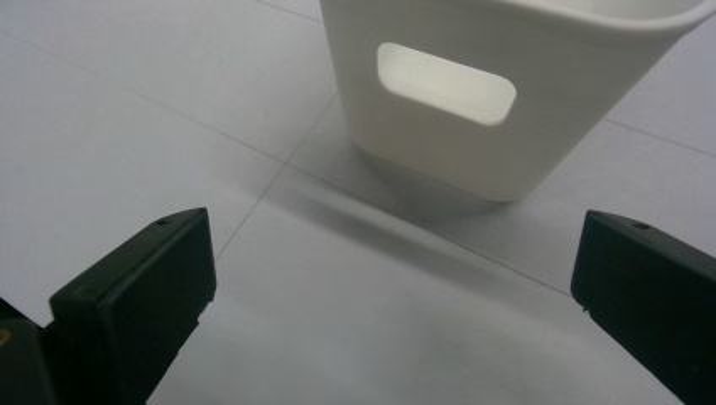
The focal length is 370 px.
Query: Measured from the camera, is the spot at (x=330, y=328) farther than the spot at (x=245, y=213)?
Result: no
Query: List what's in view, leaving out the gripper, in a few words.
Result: White bin, pale surface with seams
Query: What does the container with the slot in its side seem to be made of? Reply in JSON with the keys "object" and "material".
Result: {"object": "container", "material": "plastic"}
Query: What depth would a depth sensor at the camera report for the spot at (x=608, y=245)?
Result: about 0.081 m
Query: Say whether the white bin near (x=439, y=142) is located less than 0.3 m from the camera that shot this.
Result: yes
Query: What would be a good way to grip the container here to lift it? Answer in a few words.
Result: By its rim or handle slot
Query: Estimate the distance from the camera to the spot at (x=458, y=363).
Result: about 0.134 m
